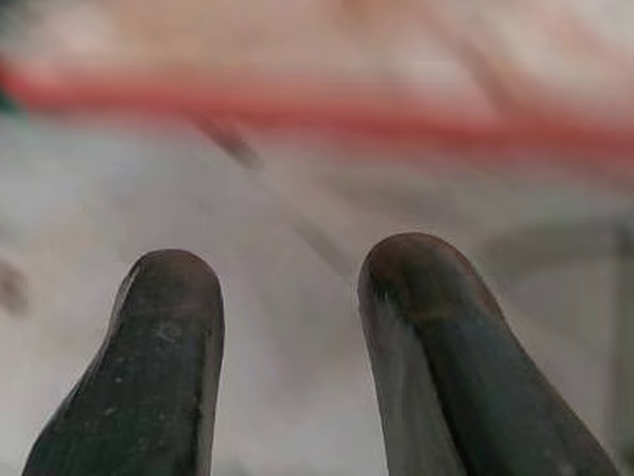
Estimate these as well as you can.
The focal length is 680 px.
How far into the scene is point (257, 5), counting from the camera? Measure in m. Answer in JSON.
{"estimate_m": 0.223}
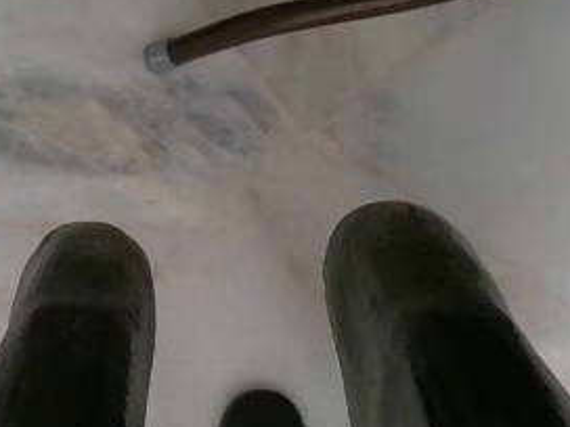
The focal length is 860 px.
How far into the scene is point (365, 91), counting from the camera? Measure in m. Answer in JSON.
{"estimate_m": 0.712}
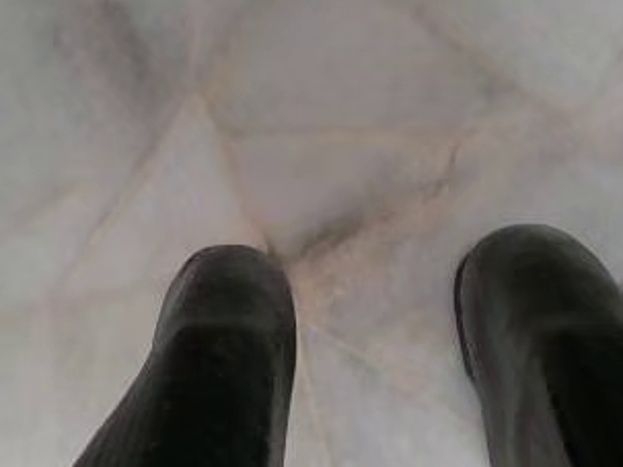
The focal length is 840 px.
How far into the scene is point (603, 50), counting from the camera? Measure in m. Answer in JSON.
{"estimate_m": 0.641}
